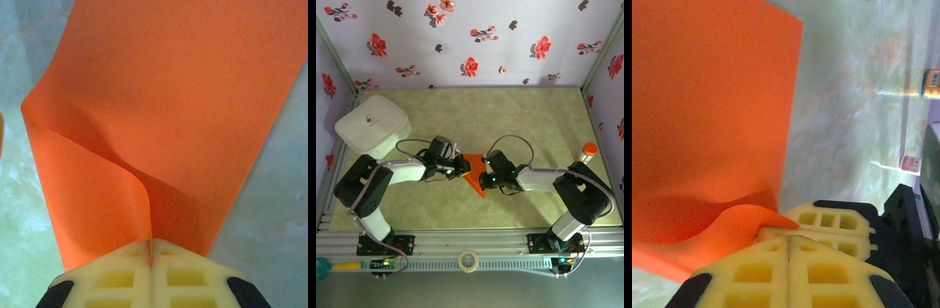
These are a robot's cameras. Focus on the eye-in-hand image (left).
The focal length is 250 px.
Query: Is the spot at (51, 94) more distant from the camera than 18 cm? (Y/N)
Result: N.
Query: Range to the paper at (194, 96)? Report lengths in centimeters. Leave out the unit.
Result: 8.9
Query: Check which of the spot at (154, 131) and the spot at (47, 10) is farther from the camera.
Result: spot at (47, 10)
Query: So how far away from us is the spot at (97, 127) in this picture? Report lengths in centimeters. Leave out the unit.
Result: 10.3
